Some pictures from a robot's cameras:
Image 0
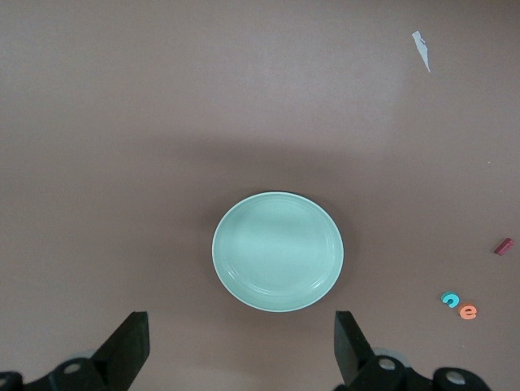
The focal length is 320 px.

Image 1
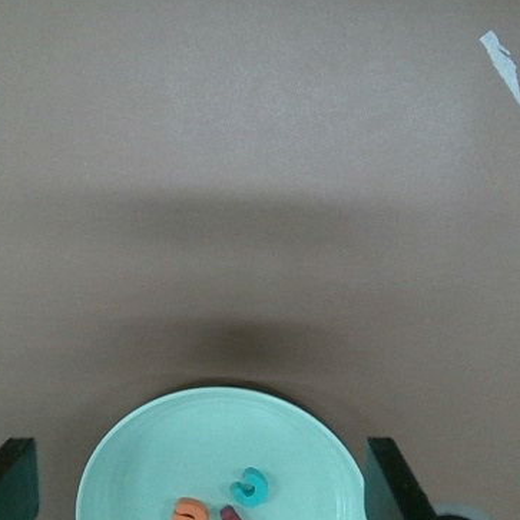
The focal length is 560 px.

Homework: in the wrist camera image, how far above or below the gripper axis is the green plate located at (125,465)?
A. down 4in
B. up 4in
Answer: A
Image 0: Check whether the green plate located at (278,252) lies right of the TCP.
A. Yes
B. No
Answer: A
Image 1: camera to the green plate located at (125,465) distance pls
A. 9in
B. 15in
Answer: B
